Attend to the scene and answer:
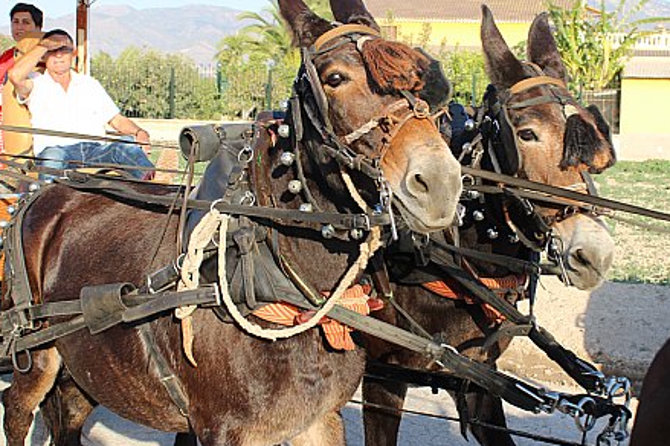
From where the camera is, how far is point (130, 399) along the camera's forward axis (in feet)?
13.9

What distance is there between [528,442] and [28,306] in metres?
3.27

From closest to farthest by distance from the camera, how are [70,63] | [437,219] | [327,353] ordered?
1. [437,219]
2. [327,353]
3. [70,63]

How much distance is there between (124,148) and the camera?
6221 mm

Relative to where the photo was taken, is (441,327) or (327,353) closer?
(327,353)

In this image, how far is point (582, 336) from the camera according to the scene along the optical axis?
8.50 metres

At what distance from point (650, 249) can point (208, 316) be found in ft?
34.4

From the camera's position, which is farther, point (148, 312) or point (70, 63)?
point (70, 63)

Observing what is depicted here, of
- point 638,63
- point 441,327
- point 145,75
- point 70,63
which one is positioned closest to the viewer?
point 441,327

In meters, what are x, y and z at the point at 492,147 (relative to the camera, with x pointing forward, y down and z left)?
(4.29, -0.31, -0.64)

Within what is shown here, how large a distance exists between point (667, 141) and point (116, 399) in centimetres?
2932

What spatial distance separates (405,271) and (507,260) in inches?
18.6

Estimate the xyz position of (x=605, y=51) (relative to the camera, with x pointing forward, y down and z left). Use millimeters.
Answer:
(35052, -5780, -9084)

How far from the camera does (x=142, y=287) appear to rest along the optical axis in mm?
3999

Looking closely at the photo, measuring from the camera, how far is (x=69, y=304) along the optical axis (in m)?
4.40

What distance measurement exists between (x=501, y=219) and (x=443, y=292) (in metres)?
0.40

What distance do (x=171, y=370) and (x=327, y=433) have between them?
687mm

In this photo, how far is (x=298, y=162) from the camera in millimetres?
3717

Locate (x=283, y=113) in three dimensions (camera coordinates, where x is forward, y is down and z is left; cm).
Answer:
(408, -42, 20)

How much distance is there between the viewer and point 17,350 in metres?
4.82

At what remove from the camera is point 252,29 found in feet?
142

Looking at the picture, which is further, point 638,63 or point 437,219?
point 638,63

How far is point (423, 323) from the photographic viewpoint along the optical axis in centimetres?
455
